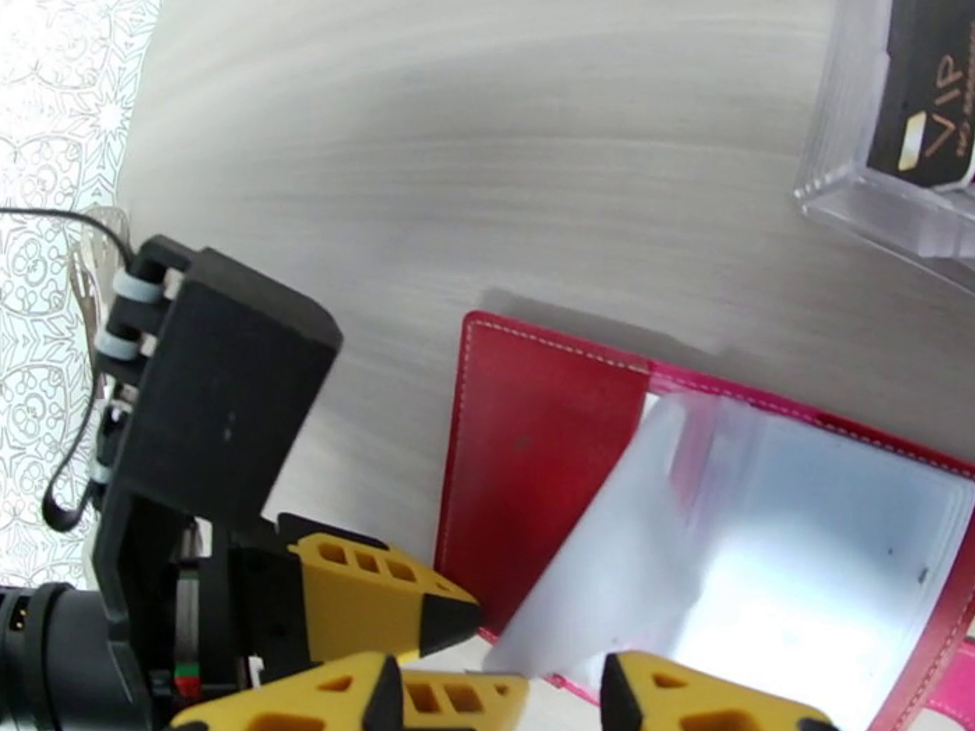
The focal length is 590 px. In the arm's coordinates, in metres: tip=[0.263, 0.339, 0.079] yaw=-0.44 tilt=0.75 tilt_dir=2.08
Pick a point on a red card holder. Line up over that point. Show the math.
Red card holder: pixel (547, 406)
Going straight down, the gripper lands at: (663, 574)
Offset right in the picture ≈ -0.039 m
Offset up in the picture ≈ 0.039 m
Picture right, in the arm's axes = (cos(yaw), sin(yaw)) = (cos(-0.44), sin(-0.44)) = (0.905, -0.426)
Picture up, in the arm's axes = (-sin(yaw), cos(yaw)) = (0.426, 0.905)
Move = offset right × picture right + offset up × picture up = -0.039 × (0.905, -0.426) + 0.039 × (0.426, 0.905) = (-0.019, 0.052) m
Goal = tip + move = (0.263, 0.339) + (-0.019, 0.052) = (0.244, 0.391) m
Length of the move = √((-0.019)² + 0.052²) = 0.055 m
Lined up before the move (within 0.02 m)? 0.055 ≥ 0.02, so no
